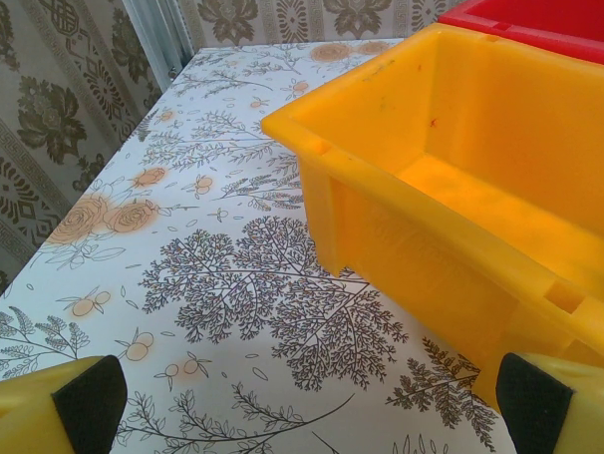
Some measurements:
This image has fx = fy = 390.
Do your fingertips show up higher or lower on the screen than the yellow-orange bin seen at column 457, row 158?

In the picture, the fingertips appear lower than the yellow-orange bin seen at column 457, row 158.

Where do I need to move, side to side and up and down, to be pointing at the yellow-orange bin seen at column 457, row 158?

Needs 91 mm to the right and 9 mm up to point at the yellow-orange bin.

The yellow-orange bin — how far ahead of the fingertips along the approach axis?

The yellow-orange bin is 160 mm ahead.

